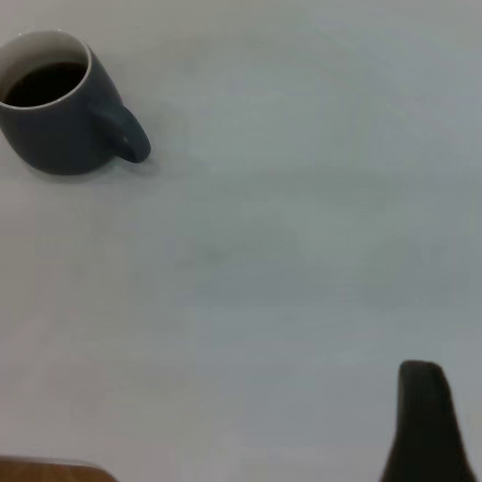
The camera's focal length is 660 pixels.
1. is the cup at (x=58, y=130) thinner than 55 mm across
Yes or no?
No
2. How far does the camera sit from the cup at (x=58, y=130) (millimetres)?
514 mm
